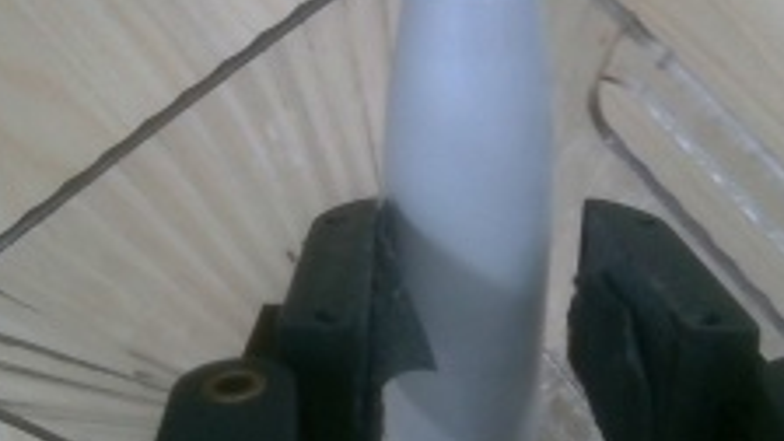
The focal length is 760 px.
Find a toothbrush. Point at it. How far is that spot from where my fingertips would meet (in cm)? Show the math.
Where the fingertips would meet: at (471, 254), depth ≈ 11.2 cm
Toothbrush: at (467, 152), depth ≈ 8.4 cm
Ahead = object depth − fingertip depth = 8.4 − 11.2 = -2.8 cm
Right of the fingertips ≈ -0.3 cm
Down from the fingertips ≈ -1.3 cm
Distance = √(ahead² + right² + down²) = √((-2.8)² + (-0.3)² + (-1.3)²) = 3.1 cm
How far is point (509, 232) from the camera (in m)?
0.09
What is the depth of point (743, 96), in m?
0.22
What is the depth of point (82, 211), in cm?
21.0
